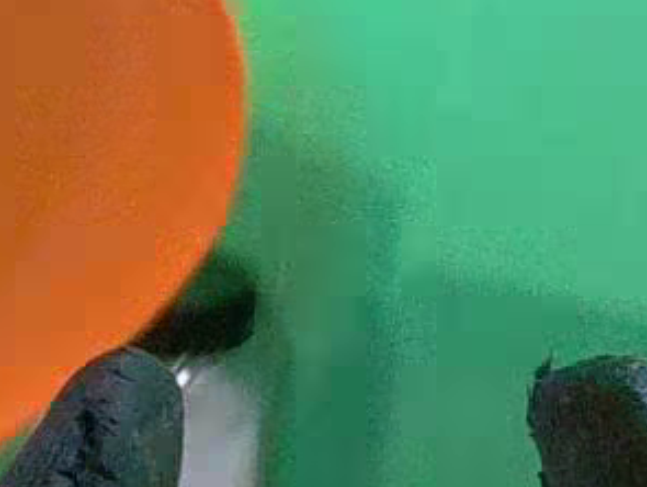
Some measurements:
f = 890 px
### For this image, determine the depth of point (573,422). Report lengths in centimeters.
Approx. 9.0 cm.

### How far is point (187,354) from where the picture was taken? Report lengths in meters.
Approx. 0.392 m.

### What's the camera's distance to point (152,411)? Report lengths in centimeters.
Approx. 8.4 cm.

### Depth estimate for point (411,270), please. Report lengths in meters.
Approx. 0.403 m.

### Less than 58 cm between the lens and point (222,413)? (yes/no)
Yes.

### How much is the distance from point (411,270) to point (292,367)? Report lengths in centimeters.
Approx. 9.5 cm.

